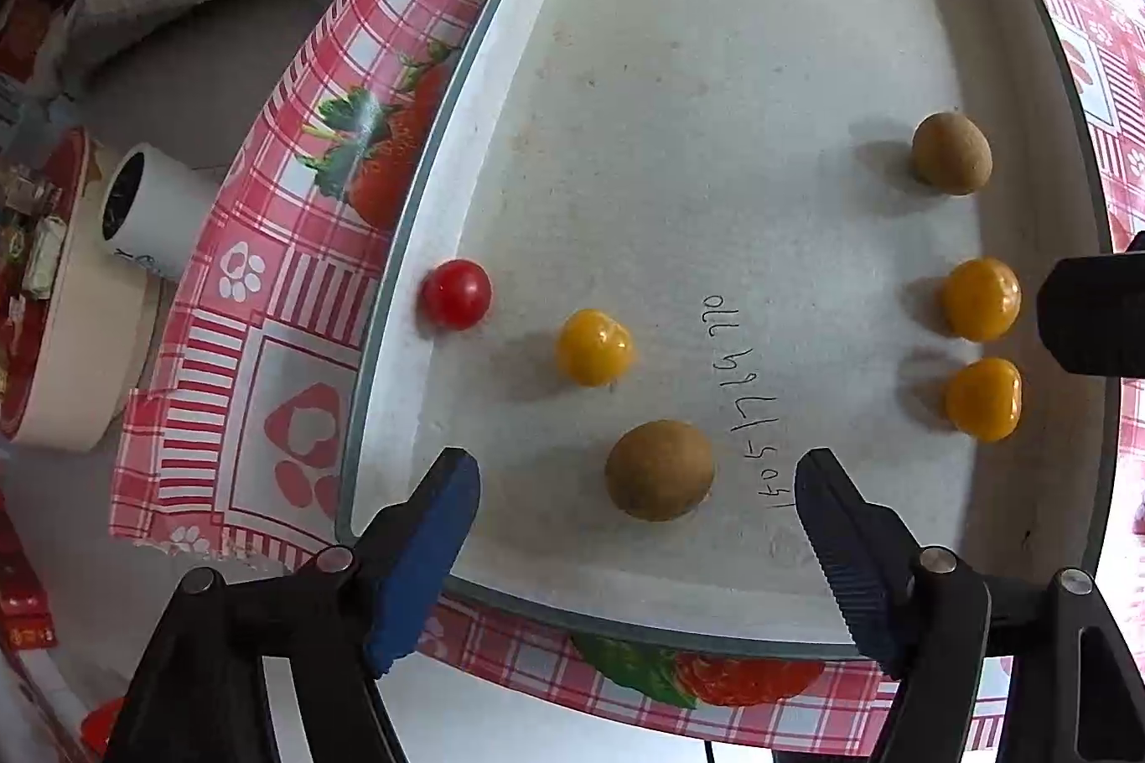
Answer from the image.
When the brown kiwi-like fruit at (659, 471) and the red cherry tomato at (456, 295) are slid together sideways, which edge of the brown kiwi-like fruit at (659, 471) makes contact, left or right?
Left
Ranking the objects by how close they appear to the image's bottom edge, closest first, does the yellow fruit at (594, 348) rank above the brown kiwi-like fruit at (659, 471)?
No
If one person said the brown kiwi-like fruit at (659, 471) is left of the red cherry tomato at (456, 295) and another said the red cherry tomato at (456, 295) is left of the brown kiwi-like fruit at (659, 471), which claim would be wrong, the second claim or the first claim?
The first claim
